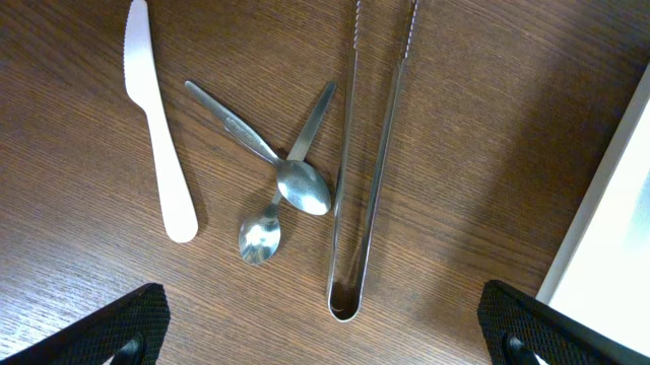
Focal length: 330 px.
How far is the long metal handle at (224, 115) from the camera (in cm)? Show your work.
Physical span ≈ 8.6 cm
Endpoints: (186, 81), (277, 163)
Span in pixels = √((277 - 186)² + (163 - 81)²) = 122 px
Distance = focal length · physical span / span in pixels = 330 · 8.6 / 122 = 23.3 cm
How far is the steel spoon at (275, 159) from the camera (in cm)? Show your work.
Physical span ≈ 10.8 cm
Endpoints: (218, 101), (327, 211)
Span in pixels = √((327 - 218)² + (211 - 101)²) = 155 px
Distance = focal length · physical span / span in pixels = 330 · 10.8 / 155 = 23.0 cm
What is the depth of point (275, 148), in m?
0.232
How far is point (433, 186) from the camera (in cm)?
23.5
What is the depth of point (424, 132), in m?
0.236
